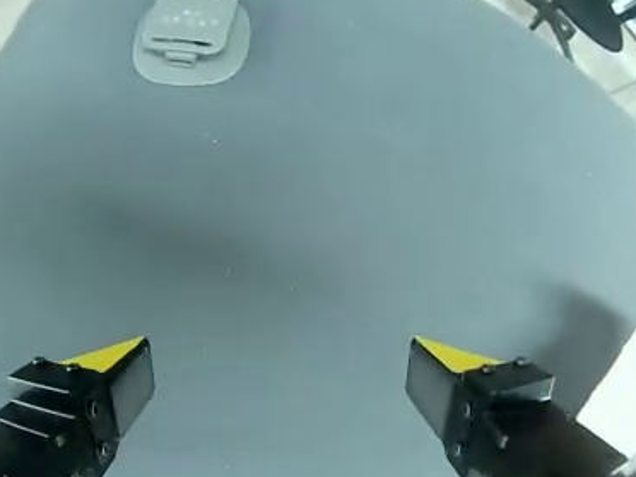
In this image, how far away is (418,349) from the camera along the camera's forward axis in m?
0.106

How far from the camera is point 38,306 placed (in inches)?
7.18

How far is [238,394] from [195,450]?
0.174 feet

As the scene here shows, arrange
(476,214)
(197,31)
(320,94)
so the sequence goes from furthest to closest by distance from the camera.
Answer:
(476,214)
(320,94)
(197,31)

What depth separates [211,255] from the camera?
0.700 ft

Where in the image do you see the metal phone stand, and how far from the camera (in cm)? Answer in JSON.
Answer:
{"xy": [192, 21], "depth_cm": 19.9}

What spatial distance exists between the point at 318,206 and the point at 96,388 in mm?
181

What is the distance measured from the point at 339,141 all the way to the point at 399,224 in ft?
0.230

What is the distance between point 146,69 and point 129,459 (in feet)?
0.901

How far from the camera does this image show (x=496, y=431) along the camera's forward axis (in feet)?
0.198

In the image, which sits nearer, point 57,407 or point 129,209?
point 57,407

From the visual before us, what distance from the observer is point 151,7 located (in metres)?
0.213

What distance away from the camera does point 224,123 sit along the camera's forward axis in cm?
22.1

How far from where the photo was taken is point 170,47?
0.639 feet

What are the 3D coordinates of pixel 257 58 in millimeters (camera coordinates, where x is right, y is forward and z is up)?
(-41, 230, 127)

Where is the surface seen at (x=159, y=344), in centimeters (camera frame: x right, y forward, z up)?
(-9.6, 20.1, -6.7)

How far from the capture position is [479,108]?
27.1 centimetres

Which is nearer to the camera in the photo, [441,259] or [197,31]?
[197,31]
